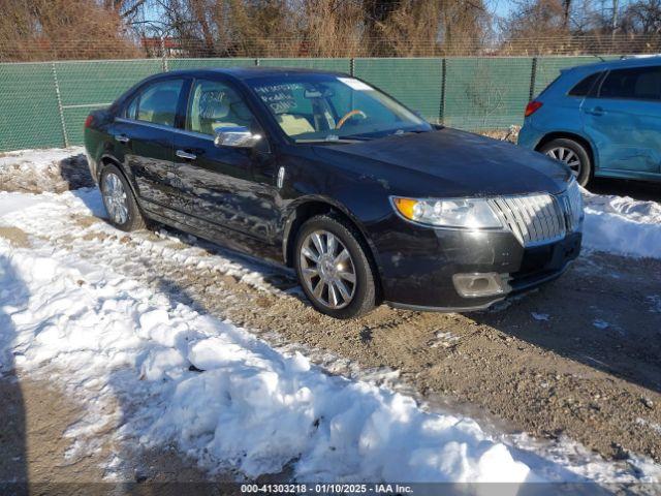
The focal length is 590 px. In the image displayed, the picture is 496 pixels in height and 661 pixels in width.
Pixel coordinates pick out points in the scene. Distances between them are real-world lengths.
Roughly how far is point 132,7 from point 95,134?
51.5ft

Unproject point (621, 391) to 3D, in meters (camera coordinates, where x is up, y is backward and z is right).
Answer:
(-0.76, -3.15, 1.54)

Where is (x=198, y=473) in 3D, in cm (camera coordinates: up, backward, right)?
(-99, -261, -58)

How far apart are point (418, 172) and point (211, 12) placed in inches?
673

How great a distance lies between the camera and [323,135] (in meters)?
4.27

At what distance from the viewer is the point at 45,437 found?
2.92m

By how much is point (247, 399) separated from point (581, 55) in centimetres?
1772

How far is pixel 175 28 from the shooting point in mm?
19172

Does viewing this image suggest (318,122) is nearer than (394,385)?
No

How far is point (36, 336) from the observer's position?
12.3 ft

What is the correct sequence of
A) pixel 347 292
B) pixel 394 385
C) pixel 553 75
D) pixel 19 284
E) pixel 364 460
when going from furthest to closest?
1. pixel 553 75
2. pixel 19 284
3. pixel 347 292
4. pixel 394 385
5. pixel 364 460

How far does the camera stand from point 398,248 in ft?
11.5

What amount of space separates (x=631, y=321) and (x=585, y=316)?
29 cm

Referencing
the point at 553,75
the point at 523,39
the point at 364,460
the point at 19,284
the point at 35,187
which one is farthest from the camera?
the point at 523,39

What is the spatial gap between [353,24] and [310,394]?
61.7 ft

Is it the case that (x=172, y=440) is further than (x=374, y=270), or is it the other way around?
(x=374, y=270)

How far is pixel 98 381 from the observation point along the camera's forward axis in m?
3.34

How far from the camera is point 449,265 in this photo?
344 cm

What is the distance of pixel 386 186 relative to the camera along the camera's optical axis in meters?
3.55

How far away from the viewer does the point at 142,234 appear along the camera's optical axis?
6.02m

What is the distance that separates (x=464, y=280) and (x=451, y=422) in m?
1.00

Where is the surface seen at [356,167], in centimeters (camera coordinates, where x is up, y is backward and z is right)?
(50, -373, 17)

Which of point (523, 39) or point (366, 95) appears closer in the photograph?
point (366, 95)
